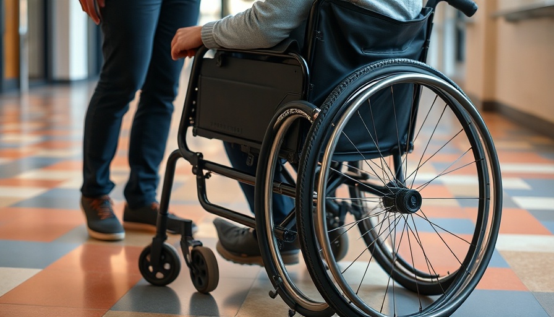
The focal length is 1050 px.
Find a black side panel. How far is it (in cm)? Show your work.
Location: (243, 96)
Opposite edges: (195, 120), (300, 68)
Span in pixels = sqrt((300 - 195)**2 + (120 - 68)**2) = 117 px
Actual span ~ 30.7 cm
Distance from the camera = focal length * actual span / span in pixels = 1050 * 30.7 / 117 = 275.5 cm
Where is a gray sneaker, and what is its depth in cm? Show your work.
Location: (247, 245)
Opposite edges: (217, 236), (297, 260)
Span in pixels = sqrt((297 - 217)**2 + (260 - 236)**2) = 84 px
Actual span ~ 24.3 cm
Distance from the camera = focal length * actual span / span in pixels = 1050 * 24.3 / 84 = 303.8 cm
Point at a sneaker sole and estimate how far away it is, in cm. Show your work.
Location: (252, 259)
Opposite edges: (217, 252), (297, 261)
Span in pixels = sqrt((297 - 217)**2 + (261 - 252)**2) = 81 px
Actual span ~ 23.4 cm
Distance from the camera = focal length * actual span / span in pixels = 1050 * 23.4 / 81 = 303.3 cm
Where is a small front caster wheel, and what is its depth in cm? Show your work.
Location: (204, 269)
Opposite edges: (200, 246), (208, 292)
Span in pixels = sqrt((208 - 200)**2 + (292 - 246)**2) = 47 px
Actual span ~ 12.9 cm
Distance from the camera = focal length * actual span / span in pixels = 1050 * 12.9 / 47 = 288.2 cm
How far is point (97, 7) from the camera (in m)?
3.31
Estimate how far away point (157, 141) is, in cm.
360.2
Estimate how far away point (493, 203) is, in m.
2.68
